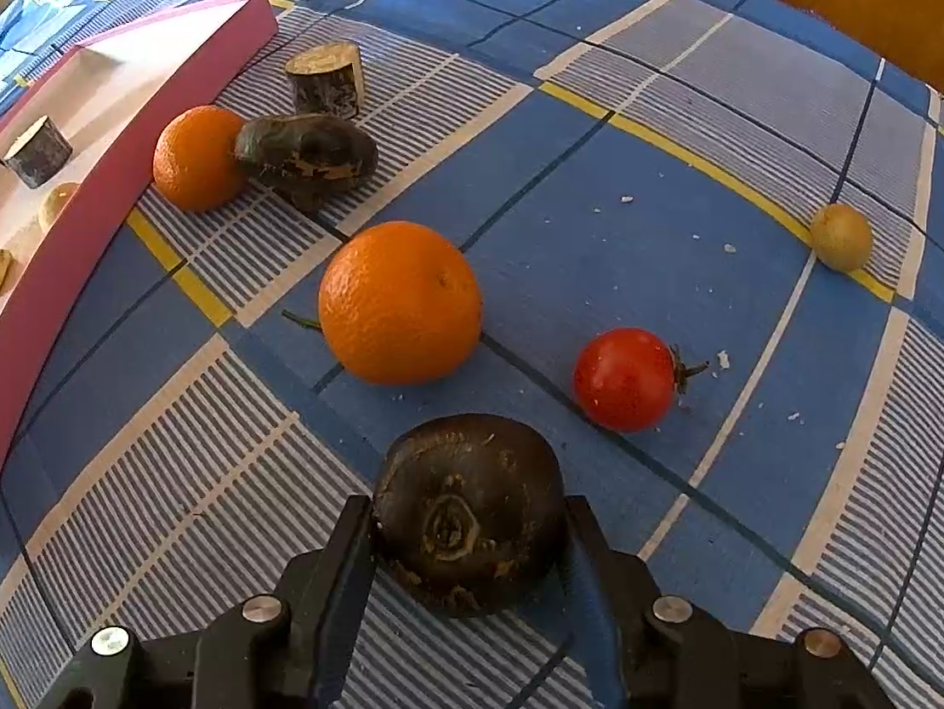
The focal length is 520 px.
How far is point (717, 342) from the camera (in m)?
0.14
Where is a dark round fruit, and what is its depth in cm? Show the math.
Position in the image: (469, 503)
Opposite edges: (373, 514), (564, 514)
Size in pixels = 564 - 373 = 191 px
Physical size ~ 4.1 cm
Distance from the camera = focal length * physical size / size in pixels = 520 * 4.1 / 191 = 11.2 cm
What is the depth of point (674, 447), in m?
0.13
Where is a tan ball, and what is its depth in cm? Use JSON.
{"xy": [842, 237], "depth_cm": 13.8}
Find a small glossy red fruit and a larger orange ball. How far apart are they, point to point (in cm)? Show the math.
Small glossy red fruit: at (629, 376), depth ~ 11.8 cm
Larger orange ball: at (398, 292), depth ~ 11.6 cm
Offset in the image plane ~ 5.7 cm
Depth offset = 11.8 - 11.6 = 0.2 cm
Straight-line distance = sqrt(offset in the image plane**2 + depth offset**2) = sqrt(5.7**2 + 0.2**2) = 5.7 cm
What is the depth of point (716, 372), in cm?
13.8
